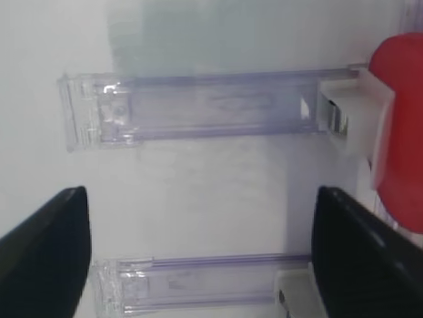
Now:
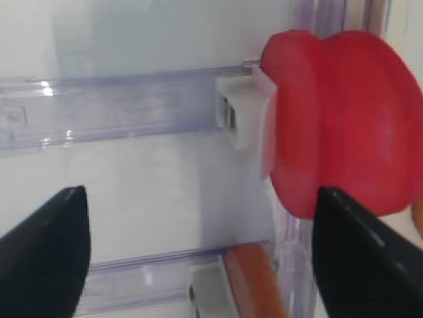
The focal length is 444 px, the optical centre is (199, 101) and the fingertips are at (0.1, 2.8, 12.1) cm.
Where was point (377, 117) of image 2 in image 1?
out of view
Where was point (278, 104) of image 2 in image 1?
[395, 110]
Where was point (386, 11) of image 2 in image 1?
out of view
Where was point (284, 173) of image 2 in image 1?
[396, 184]
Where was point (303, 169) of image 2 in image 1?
out of view
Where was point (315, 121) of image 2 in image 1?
out of view
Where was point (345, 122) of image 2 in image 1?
out of view
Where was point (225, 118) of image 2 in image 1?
[328, 122]
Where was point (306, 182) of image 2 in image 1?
out of view
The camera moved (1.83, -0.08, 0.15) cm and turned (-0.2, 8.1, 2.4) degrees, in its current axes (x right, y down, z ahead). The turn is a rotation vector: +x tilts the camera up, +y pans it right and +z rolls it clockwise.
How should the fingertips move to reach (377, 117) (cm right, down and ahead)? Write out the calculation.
Match in image 1: out of view, so can't triangulate
Depth by eye ≈ 16.2 cm
Right of the camera = (x - centre x) × depth / focal length = (377 - 199) × 16.2 / 444 = 6.5 cm
Down from the camera = (y - centre y) × depth / focal length = (117 - 101) × 16.2 / 444 = 0.6 cm
From the fingertips = (right, down, depth) - fingertips = (6.5, 0.6, 16.2) - (0.1, 2.8, 12.1) = (6.4, -2.2, 4.1) cm
If I closed now, would that point be between the fingertips? no
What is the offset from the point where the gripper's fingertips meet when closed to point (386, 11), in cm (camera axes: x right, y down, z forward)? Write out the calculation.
Match in image 1: out of view, so can't triangulate
Depth by eye ≈ 22.9 cm
Right of the camera ≈ 9.5 cm
Down from the camera ≈ -4.6 cm
From the fingertips = (right, down, depth) - fingertips = (9.5, -4.6, 22.9) - (0.1, 2.8, 12.1) = (9.4, -7.4, 10.8) cm
If I closed now, would that point be between the fingertips? no
